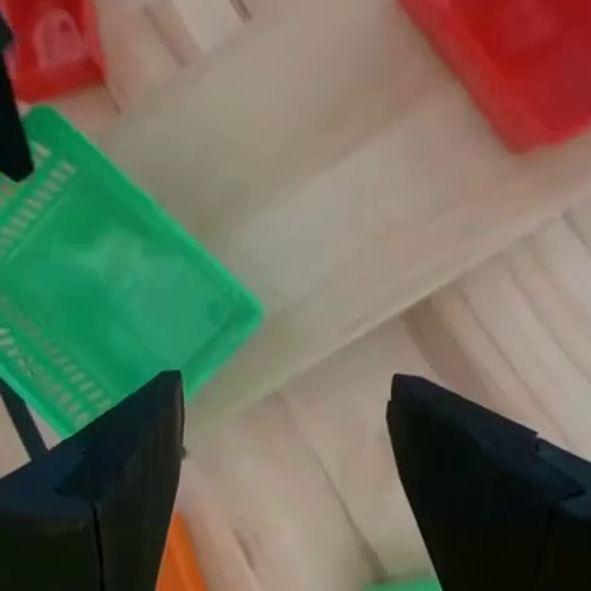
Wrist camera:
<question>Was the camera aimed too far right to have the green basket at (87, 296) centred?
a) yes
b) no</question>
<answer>a</answer>
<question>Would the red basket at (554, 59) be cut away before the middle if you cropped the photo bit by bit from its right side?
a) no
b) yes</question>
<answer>b</answer>
